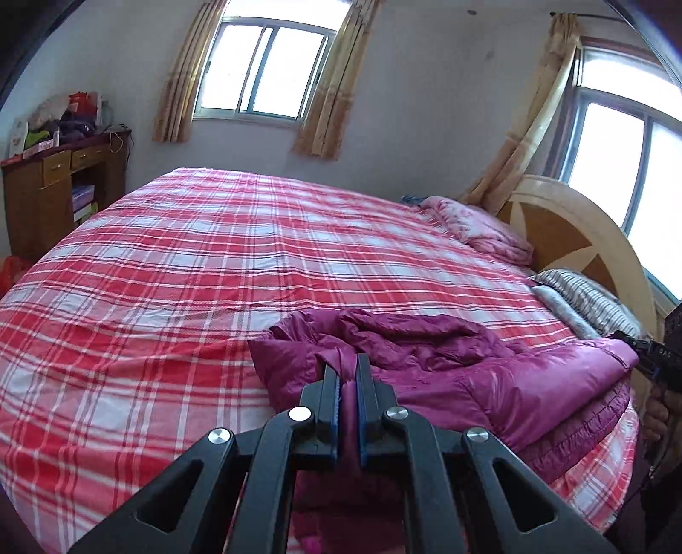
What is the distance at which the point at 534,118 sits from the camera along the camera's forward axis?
0.990 metres

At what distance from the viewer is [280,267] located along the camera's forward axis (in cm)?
49.3

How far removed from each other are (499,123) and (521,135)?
48.5cm

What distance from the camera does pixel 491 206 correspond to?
1474mm

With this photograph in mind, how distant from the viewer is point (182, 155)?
1623 mm

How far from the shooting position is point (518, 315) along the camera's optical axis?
629 millimetres

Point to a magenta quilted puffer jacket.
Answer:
(448,362)

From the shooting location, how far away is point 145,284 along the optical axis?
33.6 cm

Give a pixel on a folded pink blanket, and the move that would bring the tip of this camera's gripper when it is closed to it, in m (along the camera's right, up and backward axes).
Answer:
[478,226], offset (0.642, 0.359, -0.981)

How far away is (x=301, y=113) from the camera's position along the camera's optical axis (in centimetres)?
173.5

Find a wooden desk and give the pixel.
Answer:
(56,188)

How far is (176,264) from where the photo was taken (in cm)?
40.6

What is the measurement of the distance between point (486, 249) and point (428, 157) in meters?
1.477

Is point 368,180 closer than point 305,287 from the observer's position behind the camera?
No

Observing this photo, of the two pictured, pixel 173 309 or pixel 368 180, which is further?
pixel 368 180

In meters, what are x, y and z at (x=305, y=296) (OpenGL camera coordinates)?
(-0.064, -0.004, -0.434)

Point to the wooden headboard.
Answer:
[576,226]

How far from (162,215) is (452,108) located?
2.503 meters

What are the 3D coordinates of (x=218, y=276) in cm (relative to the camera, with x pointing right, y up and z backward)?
(-21.8, 3.1, -42.1)

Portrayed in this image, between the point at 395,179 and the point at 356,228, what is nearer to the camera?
the point at 356,228

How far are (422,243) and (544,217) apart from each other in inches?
35.04
